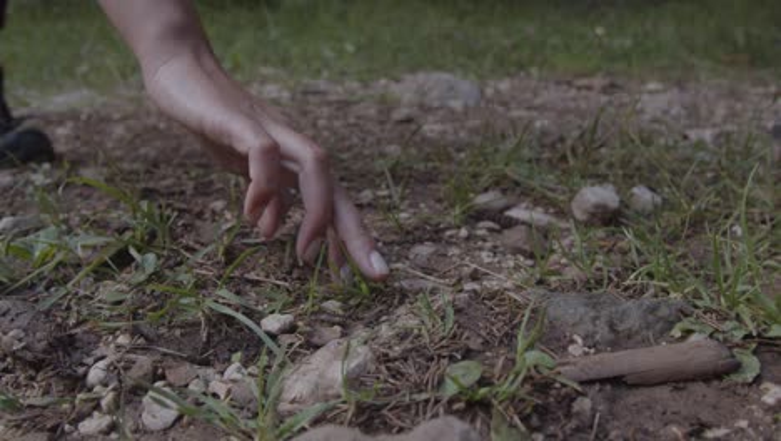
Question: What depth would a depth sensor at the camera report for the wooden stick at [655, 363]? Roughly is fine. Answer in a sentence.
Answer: The estimated depth of the wooden stick at [655, 363] from the camera is 70 cm.

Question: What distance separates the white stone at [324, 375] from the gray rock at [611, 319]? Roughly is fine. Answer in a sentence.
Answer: Taking depth into account, the white stone at [324, 375] and the gray rock at [611, 319] are 18 cm apart.

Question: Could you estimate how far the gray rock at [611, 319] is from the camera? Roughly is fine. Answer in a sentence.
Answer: The camera is separated from the gray rock at [611, 319] by 74 cm.

